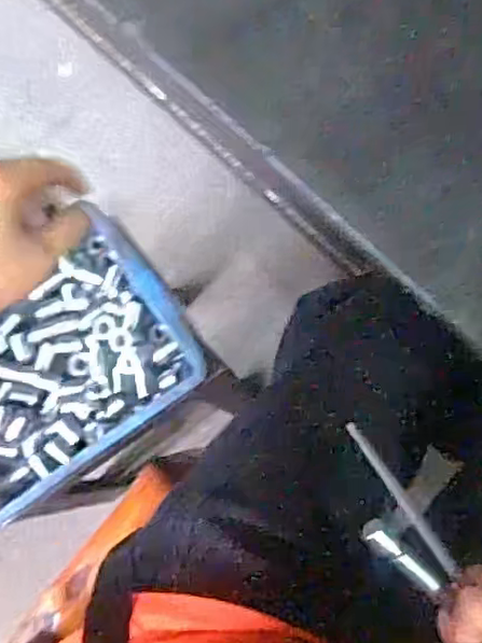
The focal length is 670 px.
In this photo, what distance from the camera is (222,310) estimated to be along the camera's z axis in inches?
39.20

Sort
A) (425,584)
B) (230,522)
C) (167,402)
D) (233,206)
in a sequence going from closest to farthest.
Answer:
(425,584) < (230,522) < (167,402) < (233,206)

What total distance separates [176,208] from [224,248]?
0.090 metres

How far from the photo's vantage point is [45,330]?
60.7cm

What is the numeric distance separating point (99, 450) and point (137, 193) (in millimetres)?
557

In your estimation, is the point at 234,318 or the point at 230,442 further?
the point at 234,318

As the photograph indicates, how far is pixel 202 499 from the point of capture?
1.624ft

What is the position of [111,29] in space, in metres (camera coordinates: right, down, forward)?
(-0.196, -0.440, 1.089)

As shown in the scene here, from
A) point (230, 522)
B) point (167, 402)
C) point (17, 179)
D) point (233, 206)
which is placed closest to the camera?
point (17, 179)

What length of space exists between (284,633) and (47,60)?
0.980m

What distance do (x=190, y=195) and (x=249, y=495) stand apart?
0.595 metres

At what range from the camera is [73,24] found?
109.5 cm

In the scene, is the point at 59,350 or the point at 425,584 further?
the point at 59,350

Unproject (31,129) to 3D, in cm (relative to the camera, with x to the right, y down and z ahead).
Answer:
(-33.1, -29.8, 112.0)

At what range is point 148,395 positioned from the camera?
570mm

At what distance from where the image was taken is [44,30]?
3.586ft

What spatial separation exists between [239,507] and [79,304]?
24.1cm

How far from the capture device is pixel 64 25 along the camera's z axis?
109.4cm

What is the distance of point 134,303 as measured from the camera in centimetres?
58.8

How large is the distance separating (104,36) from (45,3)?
100mm

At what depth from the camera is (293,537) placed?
47.5 centimetres

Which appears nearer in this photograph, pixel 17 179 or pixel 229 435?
pixel 17 179

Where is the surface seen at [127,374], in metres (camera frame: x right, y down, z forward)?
(-0.095, 0.047, 0.569)
